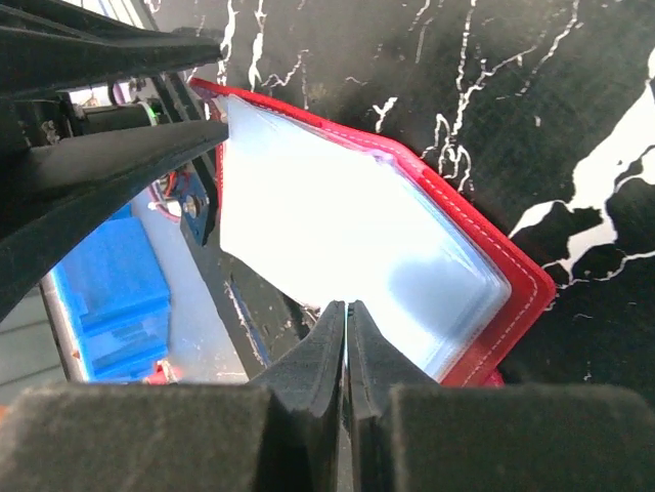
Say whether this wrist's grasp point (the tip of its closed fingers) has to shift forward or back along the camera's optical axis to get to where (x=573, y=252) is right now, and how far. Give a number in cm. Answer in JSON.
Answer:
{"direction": "back", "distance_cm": 3.4}

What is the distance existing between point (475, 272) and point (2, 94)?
5.46 inches

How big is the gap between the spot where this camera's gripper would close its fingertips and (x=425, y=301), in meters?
0.03

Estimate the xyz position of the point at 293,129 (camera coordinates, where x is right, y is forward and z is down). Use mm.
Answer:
(-12, 164, -43)

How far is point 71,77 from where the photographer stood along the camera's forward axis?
13.0 centimetres

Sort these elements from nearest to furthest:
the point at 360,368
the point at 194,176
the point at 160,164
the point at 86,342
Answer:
the point at 360,368, the point at 160,164, the point at 194,176, the point at 86,342

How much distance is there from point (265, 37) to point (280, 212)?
94 millimetres

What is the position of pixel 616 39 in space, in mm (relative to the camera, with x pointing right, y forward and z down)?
(64, 95, -46)

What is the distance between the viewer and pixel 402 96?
0.15m

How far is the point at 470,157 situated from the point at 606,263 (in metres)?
0.05

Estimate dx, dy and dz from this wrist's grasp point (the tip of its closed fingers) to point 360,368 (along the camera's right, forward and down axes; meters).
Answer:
(0.000, -0.063, 0.003)

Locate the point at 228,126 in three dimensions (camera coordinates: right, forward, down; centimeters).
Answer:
(-4.0, 18.4, -4.9)

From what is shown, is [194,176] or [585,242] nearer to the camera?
[585,242]

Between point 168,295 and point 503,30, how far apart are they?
20.79 inches

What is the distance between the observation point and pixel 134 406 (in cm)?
3.3

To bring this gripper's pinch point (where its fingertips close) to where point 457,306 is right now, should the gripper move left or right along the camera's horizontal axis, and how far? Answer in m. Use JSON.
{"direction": "right", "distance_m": 0.036}

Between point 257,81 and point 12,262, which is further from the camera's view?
point 257,81

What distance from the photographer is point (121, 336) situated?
1.921ft

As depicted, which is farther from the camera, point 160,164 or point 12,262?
point 160,164

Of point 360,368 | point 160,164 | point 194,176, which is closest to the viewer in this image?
point 360,368

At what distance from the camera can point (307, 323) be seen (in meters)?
0.28

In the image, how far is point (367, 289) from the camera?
0.576 feet

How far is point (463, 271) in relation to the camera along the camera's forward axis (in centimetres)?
13.8

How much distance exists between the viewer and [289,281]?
0.21 metres

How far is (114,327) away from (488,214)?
0.52 meters

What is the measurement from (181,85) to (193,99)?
0.03 meters

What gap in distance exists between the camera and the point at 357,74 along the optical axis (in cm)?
17.1
